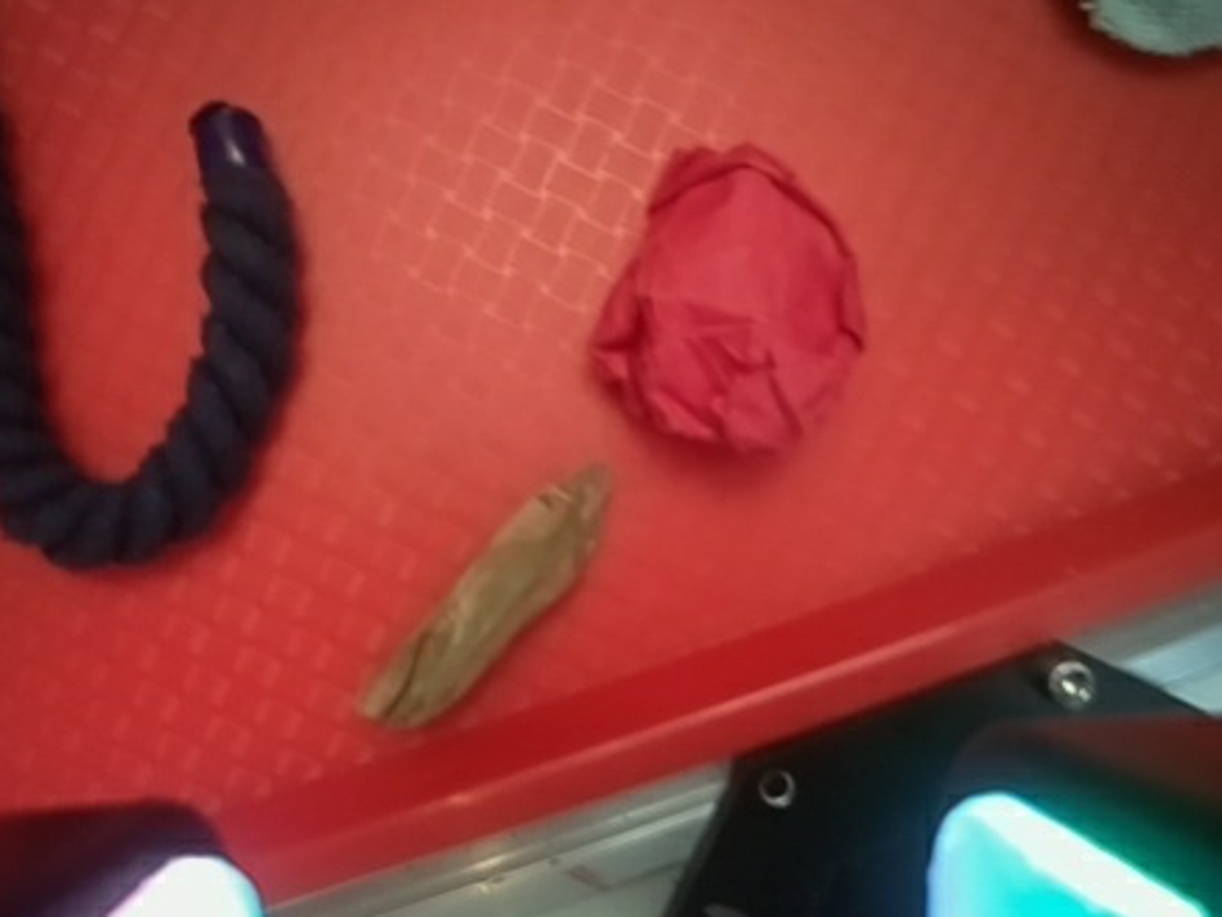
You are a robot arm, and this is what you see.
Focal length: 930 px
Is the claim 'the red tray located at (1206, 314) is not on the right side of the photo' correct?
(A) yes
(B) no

B

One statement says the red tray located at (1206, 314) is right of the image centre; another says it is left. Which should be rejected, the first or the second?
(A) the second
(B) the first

A

